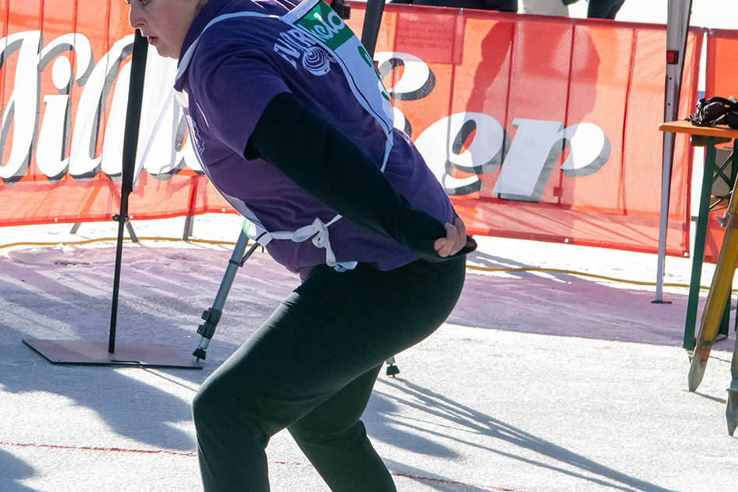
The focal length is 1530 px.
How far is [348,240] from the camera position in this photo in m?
3.18

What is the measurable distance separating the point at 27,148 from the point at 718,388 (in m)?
3.85

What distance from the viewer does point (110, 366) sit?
19.7ft

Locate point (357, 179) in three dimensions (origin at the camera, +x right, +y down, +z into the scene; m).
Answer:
(-0.02, -0.12, 2.87)

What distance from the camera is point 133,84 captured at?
597 centimetres

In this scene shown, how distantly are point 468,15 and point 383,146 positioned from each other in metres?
5.77

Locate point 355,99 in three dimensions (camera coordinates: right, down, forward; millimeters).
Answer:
(-30, -307, 3201)

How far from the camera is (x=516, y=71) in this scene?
28.9 ft

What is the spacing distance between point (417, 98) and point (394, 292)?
580 cm

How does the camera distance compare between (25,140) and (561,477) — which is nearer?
(561,477)

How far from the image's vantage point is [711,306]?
5.84 m

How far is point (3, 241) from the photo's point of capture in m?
8.25

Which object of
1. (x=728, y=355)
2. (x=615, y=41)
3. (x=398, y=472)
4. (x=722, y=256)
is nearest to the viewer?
(x=398, y=472)

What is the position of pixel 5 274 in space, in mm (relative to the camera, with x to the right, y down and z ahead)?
(-1806, 142, 7502)

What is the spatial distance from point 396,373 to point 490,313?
1.43 meters

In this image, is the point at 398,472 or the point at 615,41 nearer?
the point at 398,472

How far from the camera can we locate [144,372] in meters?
5.97

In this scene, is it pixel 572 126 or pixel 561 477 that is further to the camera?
pixel 572 126

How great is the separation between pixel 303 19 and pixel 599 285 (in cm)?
524

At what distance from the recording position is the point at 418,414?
5692mm

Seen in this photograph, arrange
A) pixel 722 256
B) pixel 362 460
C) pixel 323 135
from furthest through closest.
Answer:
pixel 722 256 → pixel 362 460 → pixel 323 135

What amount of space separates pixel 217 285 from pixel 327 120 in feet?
15.6

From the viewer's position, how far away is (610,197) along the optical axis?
8.85 meters
